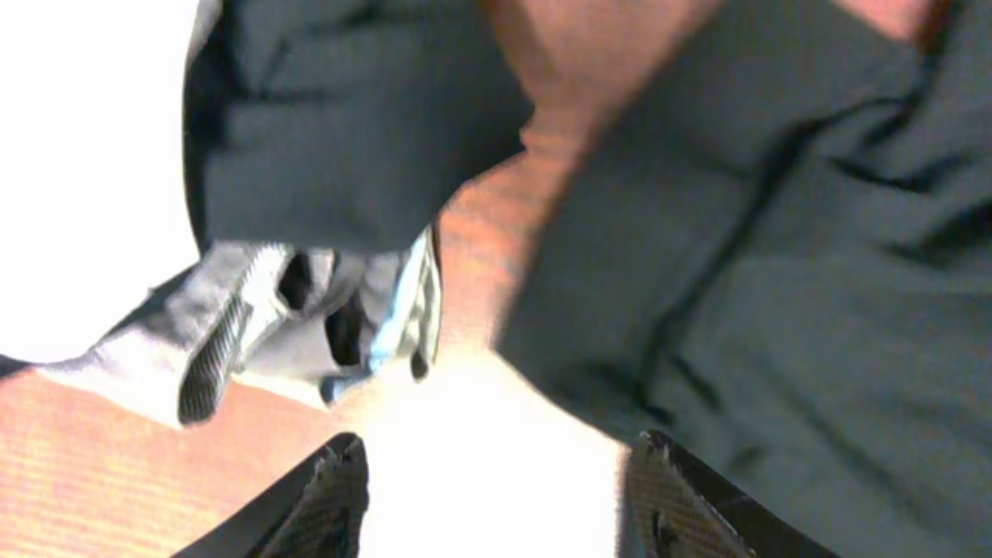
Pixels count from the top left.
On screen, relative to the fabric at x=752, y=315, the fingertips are lower.
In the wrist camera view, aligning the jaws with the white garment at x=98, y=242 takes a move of 10.1 cm left and 2.5 cm up.
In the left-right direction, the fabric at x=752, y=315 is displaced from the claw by 11.1 cm right.
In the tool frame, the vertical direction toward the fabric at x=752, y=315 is down.
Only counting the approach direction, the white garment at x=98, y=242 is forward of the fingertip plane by 4.7 cm.
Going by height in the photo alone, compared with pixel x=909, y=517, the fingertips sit higher.
